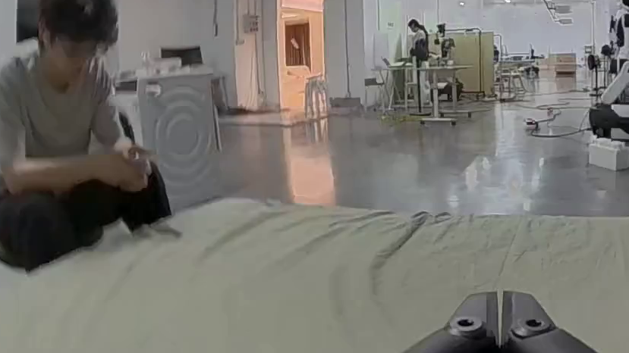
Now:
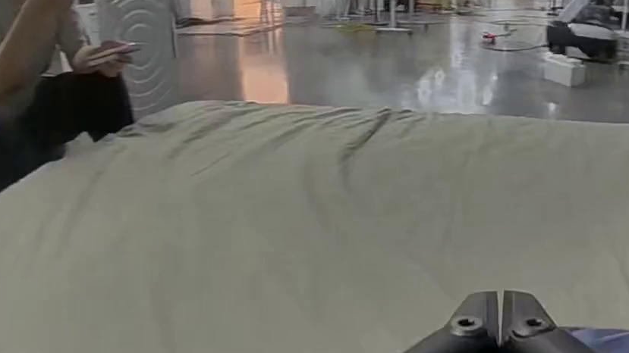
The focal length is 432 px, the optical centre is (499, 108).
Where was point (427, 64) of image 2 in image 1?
[472, 153]
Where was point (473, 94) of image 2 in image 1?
[521, 183]
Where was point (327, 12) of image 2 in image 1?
[371, 103]
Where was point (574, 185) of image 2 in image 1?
[614, 293]
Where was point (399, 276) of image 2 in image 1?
out of view
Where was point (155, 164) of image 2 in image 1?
[187, 266]
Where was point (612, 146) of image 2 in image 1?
out of view
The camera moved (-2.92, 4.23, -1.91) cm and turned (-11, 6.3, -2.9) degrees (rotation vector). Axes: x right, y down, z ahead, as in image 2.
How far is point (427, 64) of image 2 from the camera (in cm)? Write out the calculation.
Match in image 1: (472, 153)
Lens distortion: small
Without the rotation = (472, 153) rotated by (11, -6.3, 2.9) degrees = (424, 67)
Disparity in x = 424 − 427 = -3 px, too small to triangulate
Depth ≈ 403.3 cm
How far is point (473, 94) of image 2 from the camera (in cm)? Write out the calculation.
Match in image 1: (521, 183)
Lens distortion: small
Without the rotation = (521, 183) rotated by (11, -6.3, 2.9) degrees = (472, 99)
Disparity in y = 99 − 94 = 5 px, too small to triangulate
Depth ≈ 313.8 cm
